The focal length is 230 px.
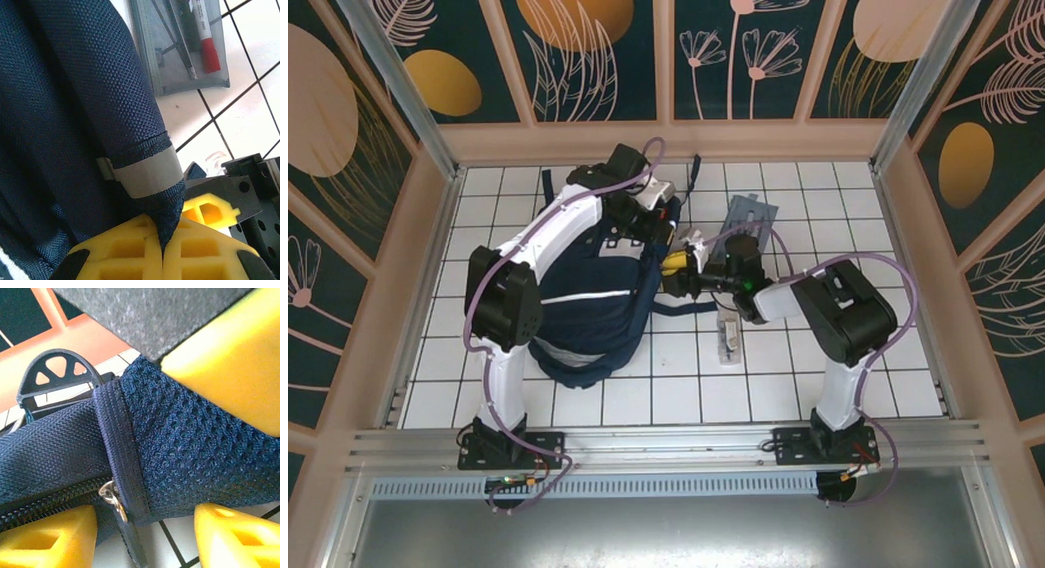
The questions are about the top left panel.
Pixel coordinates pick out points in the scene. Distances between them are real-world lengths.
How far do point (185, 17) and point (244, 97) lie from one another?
132mm

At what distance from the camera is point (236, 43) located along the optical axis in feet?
0.971

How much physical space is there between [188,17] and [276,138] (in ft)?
0.727

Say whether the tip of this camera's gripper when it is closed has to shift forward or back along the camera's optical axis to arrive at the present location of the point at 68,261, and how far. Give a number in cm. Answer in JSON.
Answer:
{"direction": "back", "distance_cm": 3.3}

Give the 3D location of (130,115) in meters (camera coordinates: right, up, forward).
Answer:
(-0.003, 0.008, 0.074)

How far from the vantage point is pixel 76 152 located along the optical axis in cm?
9.0

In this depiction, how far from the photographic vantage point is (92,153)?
93 millimetres

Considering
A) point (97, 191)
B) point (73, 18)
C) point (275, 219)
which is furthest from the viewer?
point (275, 219)

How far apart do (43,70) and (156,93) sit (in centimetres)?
16.3

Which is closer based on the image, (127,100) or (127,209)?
(127,100)

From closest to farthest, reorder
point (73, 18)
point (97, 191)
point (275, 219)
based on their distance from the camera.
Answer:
point (73, 18) < point (97, 191) < point (275, 219)

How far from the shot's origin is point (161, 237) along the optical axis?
0.069 meters

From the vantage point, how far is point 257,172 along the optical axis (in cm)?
13.6

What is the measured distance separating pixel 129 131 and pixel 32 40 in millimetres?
48

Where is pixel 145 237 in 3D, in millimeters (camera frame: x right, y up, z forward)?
(2, -30, 71)

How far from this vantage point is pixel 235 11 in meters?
0.293

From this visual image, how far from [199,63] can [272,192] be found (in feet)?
0.605

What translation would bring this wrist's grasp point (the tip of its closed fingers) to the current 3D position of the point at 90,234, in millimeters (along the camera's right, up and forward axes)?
(-29, -5, 4)

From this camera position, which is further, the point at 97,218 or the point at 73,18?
the point at 97,218

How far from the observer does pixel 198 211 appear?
119 millimetres

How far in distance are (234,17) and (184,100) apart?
13.8 centimetres

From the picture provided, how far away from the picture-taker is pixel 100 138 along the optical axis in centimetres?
7.9

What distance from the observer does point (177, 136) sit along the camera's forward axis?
26.4 cm

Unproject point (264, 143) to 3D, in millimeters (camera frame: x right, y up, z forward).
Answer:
(185, -5, 327)

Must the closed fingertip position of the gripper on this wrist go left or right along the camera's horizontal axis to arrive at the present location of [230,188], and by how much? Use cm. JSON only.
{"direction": "right", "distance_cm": 4.0}

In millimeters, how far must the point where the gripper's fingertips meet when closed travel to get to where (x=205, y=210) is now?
41

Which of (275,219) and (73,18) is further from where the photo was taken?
(275,219)
